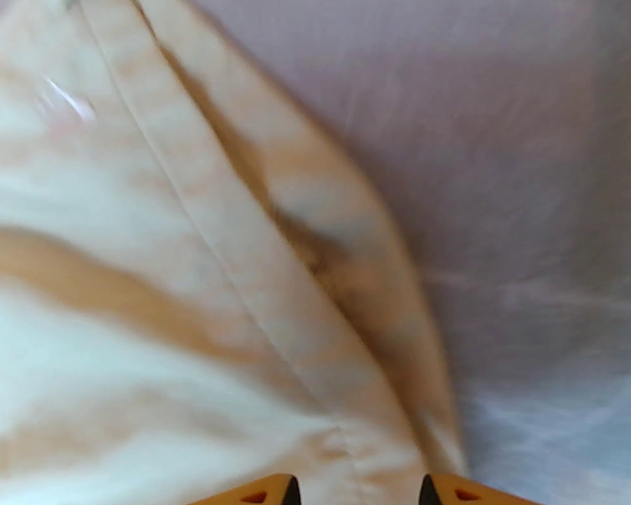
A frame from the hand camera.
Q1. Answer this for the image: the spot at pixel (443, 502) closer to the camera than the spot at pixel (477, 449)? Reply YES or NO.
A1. YES

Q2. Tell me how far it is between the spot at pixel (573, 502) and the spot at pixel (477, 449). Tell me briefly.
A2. Roughly 5 cm.

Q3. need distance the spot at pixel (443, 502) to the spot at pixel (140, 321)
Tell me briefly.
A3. Approximately 10 cm.

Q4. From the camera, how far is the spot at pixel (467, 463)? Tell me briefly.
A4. Looks like 11 cm.

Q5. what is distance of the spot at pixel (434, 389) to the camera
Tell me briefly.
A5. Roughly 12 cm from the viewpoint.

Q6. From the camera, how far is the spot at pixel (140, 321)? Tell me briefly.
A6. Around 13 cm.

